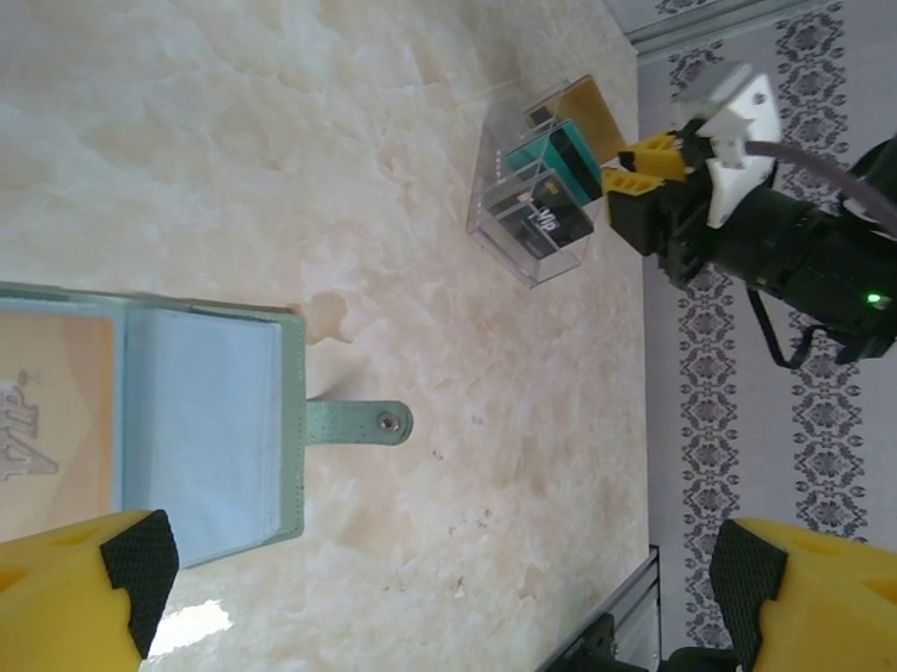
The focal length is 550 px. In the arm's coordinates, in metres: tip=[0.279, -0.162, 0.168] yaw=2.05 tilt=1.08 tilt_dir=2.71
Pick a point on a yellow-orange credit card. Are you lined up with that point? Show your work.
Yellow-orange credit card: at (56, 420)
Where the gripper would land, going straight down: (65, 473)
Error right in the image ≈ -0.003 m
Error up in the image ≈ 0.017 m
Image right, in the arm's axes = (cos(yaw), sin(yaw)) = (cos(2.05), sin(2.05)) = (-0.461, 0.887)
Image up, in the arm's axes = (-sin(yaw), cos(yaw)) = (-0.887, -0.461)
Move = error right × image right + error up × image up = -0.003 × (-0.461, 0.887) + 0.017 × (-0.887, -0.461) = (-0.014, -0.010) m
Target = tip + move = (0.279, -0.162) + (-0.014, -0.010) = (0.265, -0.172) m
Distance to move = √((-0.014)² + (-0.010)²) = 0.017 m
Lined up (within 0.02 m)? 0.017 < 0.02, so yes
